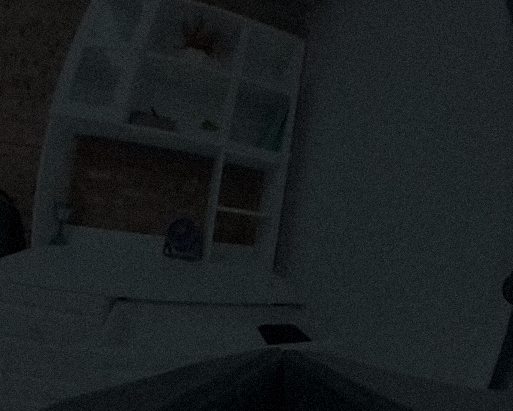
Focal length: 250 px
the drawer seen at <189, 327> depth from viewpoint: 680 mm
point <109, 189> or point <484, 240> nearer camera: point <484, 240>
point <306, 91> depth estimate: 1470 mm
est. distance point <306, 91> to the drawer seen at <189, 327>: 1423 mm
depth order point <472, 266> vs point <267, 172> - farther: point <267, 172>
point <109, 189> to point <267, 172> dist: 794 mm
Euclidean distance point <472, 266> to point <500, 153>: 288 mm
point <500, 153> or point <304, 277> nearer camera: point <500, 153>
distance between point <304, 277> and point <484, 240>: 811 mm
